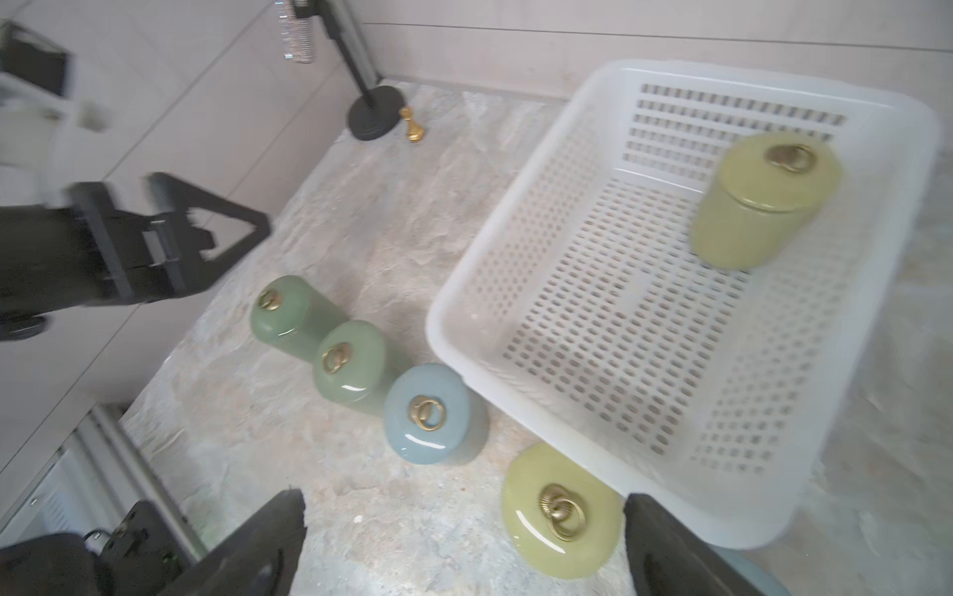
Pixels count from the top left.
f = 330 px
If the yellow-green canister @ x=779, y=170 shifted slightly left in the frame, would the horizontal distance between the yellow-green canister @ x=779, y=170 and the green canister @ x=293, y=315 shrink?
Yes.
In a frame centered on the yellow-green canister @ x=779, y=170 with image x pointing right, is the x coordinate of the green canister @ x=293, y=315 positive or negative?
Negative.
